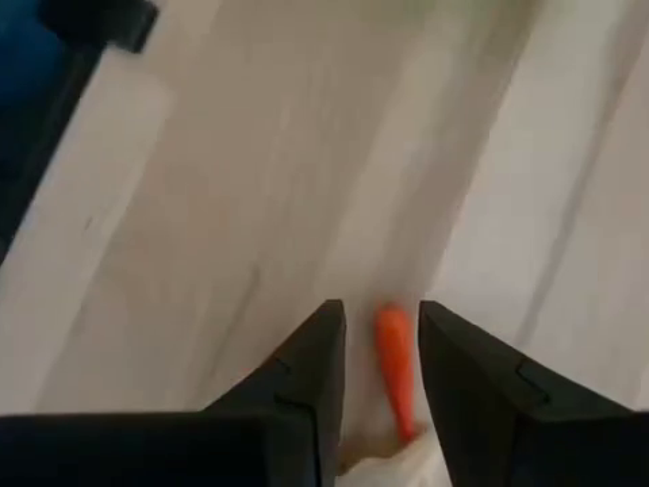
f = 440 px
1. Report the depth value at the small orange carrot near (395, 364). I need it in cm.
17.7 centimeters
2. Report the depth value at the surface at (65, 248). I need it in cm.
20.0 centimeters
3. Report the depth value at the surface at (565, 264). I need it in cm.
18.1 centimeters
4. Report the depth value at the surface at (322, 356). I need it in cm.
7.5 centimeters
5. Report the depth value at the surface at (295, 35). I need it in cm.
20.4 centimeters
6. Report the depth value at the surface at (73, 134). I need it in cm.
20.7 centimeters
